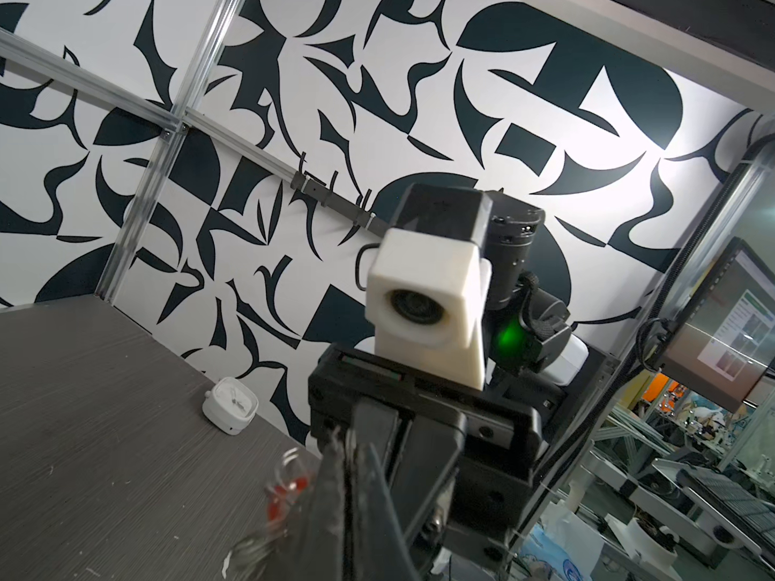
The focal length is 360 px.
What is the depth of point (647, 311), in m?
0.662
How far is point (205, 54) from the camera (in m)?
0.794
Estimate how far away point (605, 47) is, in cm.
66.3
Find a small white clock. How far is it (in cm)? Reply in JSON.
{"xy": [231, 401], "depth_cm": 67.7}
